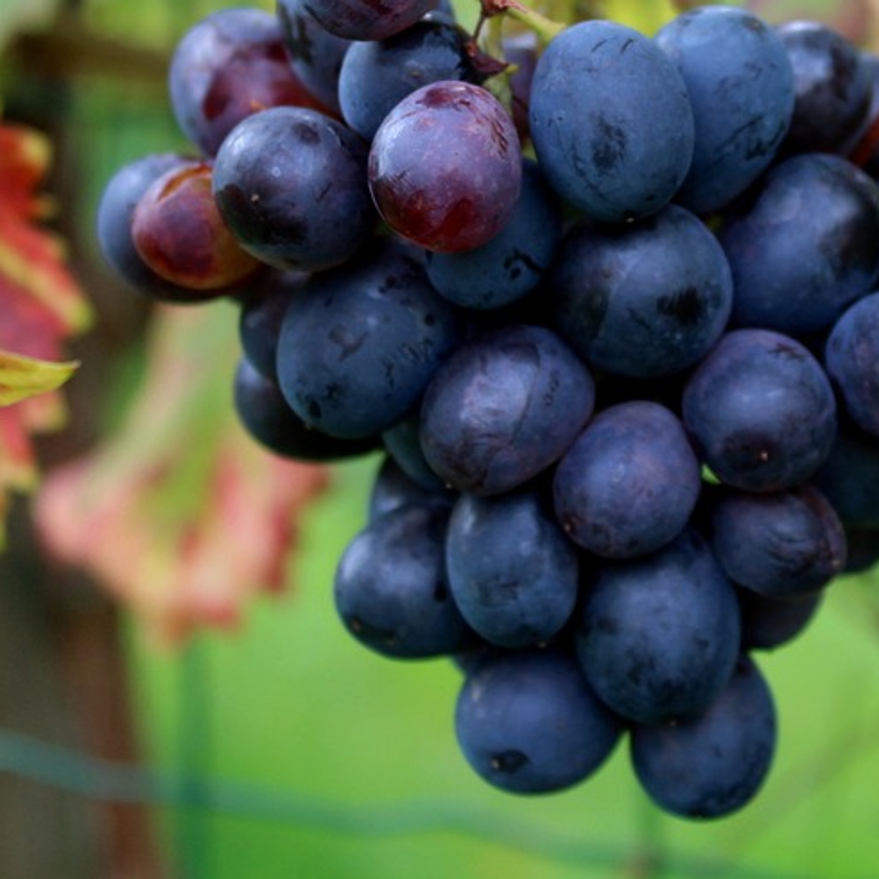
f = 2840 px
<question>From this photo, how wide is the bunch of grapes? (Unit: millimetres) Leave out the unit.</question>
<answer>80</answer>
<question>please estimate depth for the dark purple grape at column 729, row 99
(Unit: millimetres) Leave out the unit.</question>
<answer>268</answer>
<question>How long is the dark purple grape at column 729, row 99 in reality? (Unit: millimetres) Leave out the unit.</question>
<answer>18</answer>
<question>In the actual world, the bunch of grapes at column 580, row 336 is how far from the dark purple grape at column 729, row 99? (Unit: millimetres) Leave out the unit.</question>
<answer>26</answer>
